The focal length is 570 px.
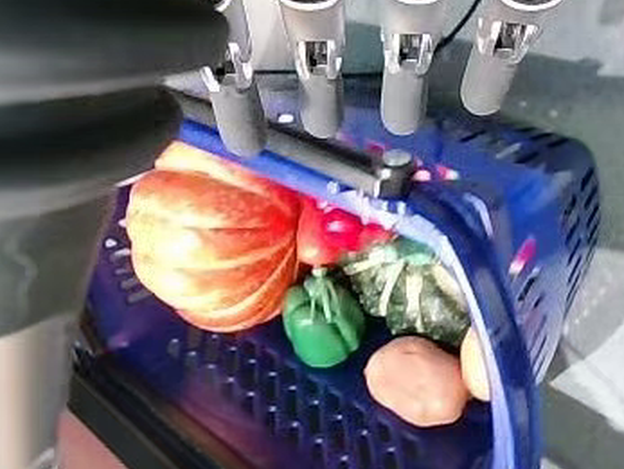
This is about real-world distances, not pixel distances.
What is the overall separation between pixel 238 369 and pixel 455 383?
0.705 feet

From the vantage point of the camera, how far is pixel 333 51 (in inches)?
6.06

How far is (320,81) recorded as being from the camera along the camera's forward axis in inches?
6.30

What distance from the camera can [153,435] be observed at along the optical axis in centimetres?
49.9

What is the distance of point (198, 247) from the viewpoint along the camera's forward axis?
0.473m

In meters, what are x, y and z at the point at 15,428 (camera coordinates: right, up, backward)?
(-0.033, -0.022, -0.066)

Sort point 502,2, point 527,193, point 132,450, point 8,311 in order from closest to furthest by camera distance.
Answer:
point 8,311 < point 502,2 < point 527,193 < point 132,450

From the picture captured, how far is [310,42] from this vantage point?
0.487ft

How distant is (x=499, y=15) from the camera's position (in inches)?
5.36

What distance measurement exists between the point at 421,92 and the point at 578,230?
308mm

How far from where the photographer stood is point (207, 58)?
0.065 m

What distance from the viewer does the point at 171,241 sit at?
472 millimetres

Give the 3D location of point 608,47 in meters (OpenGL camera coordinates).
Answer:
(0.273, 0.172, -0.515)

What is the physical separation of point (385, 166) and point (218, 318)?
1.042ft

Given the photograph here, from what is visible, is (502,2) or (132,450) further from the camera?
(132,450)

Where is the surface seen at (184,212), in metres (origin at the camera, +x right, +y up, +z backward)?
(-0.101, 0.017, -0.469)

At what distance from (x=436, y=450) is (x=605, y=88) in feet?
1.207

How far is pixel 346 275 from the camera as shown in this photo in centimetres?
54.4

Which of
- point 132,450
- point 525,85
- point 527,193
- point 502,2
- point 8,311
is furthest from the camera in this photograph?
point 525,85

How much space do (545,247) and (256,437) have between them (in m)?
0.291

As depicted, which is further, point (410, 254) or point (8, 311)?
point (410, 254)

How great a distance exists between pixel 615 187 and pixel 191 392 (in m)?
0.457

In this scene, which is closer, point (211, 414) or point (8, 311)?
point (8, 311)
